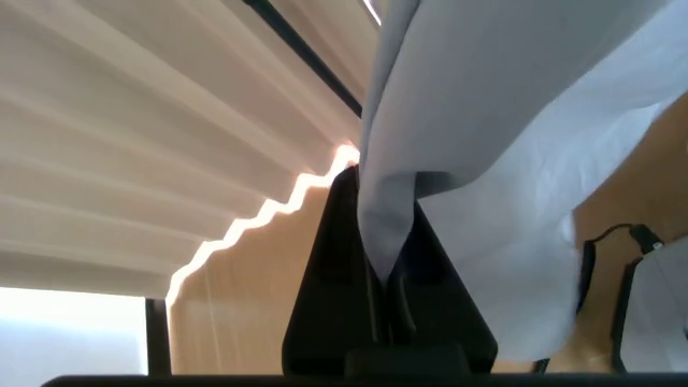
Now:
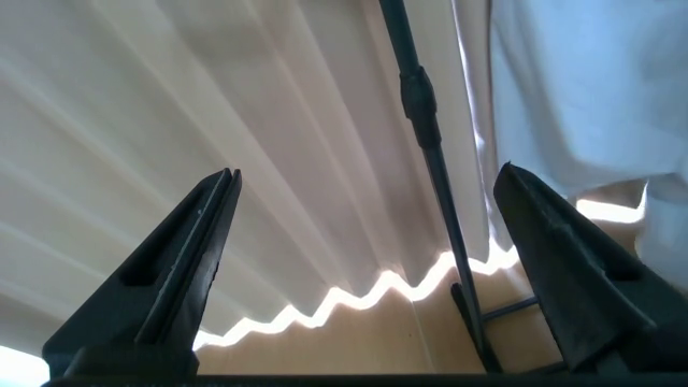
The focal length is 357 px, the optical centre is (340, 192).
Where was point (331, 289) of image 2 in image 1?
[299, 176]
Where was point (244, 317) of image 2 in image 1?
[235, 219]
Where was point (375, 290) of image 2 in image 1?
[335, 167]
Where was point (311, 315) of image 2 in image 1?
[286, 202]
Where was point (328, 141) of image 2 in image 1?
[225, 33]
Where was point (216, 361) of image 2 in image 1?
[224, 265]
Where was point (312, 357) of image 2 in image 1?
[297, 235]
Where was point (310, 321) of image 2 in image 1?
[287, 208]
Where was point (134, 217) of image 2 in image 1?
[89, 153]
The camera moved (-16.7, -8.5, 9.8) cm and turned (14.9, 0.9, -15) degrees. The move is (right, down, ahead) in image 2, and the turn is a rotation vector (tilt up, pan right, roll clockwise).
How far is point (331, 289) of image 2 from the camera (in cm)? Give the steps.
Same point in image 1: (299, 176)
Lens distortion: small
Without the rotation = (299, 176) rotated by (-14.9, -0.9, 15) degrees = (286, 258)
Disparity in x = 286 - 331 = -45 px
Pixels from centre = 286 - 340 = -54 px
Depth = (focal length * move right - pixels from centre * move ahead) / disparity = (357 * (-16.7) - (-54) * 9.8) / (-45) = (-5961.9 - (-529.2)) / (-45) = -5432.7 / (-45) = 120.7 cm
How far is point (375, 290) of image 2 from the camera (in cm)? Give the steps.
Same point in image 1: (335, 167)
Lens distortion: small
Without the rotation = (335, 167) rotated by (-14.9, -0.9, 15) degrees = (324, 258)
Disparity in x = 324 - 375 = -51 px
Pixels from centre = 324 - 340 = -16 px
Depth = (focal length * move right - pixels from centre * move ahead) / disparity = (357 * (-16.7) - (-16) * 9.8) / (-51) = (-5961.9 - (-156.8)) / (-51) = -5805.1 / (-51) = 113.8 cm
